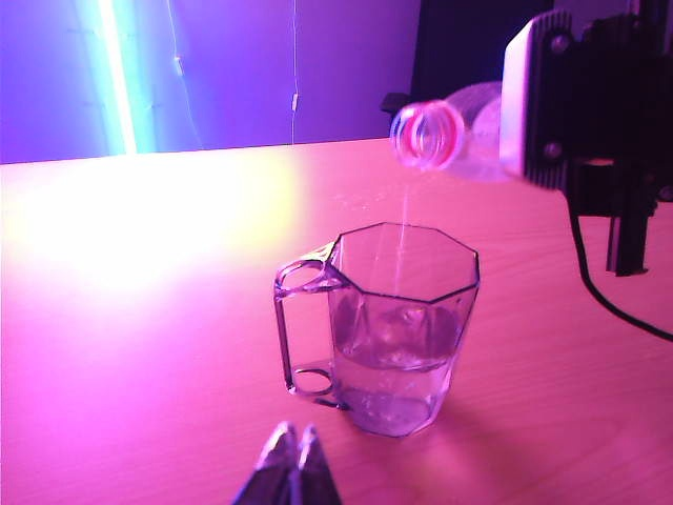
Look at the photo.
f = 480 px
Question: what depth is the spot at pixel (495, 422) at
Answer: 28.6 centimeters

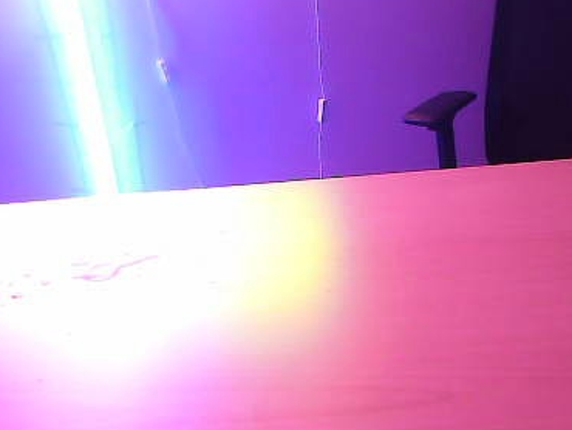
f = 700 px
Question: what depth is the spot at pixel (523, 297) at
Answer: 46.9 centimeters

